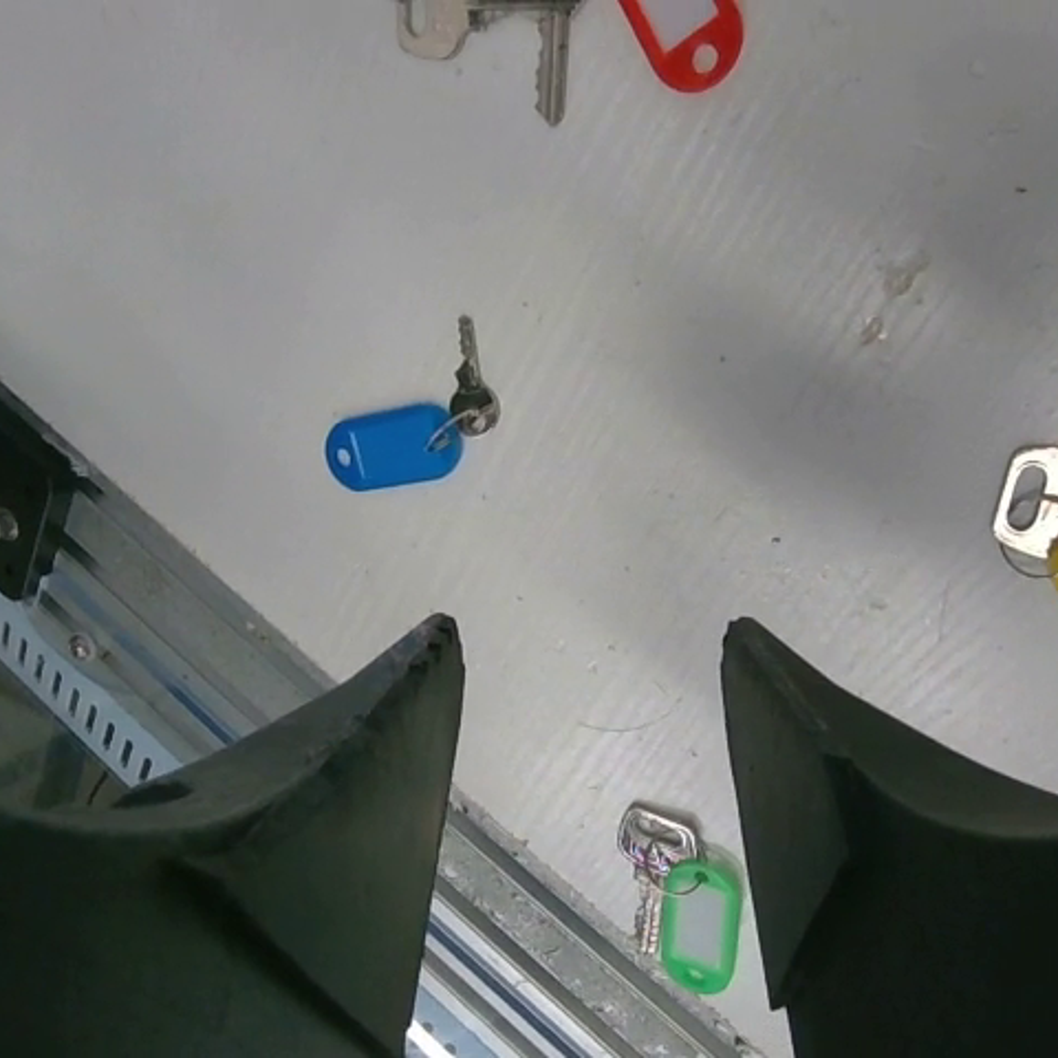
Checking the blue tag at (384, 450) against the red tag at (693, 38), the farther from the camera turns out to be the blue tag.
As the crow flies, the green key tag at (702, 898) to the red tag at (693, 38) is 226 mm.
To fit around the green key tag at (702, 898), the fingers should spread 23 mm.
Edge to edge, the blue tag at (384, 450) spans 22 mm.
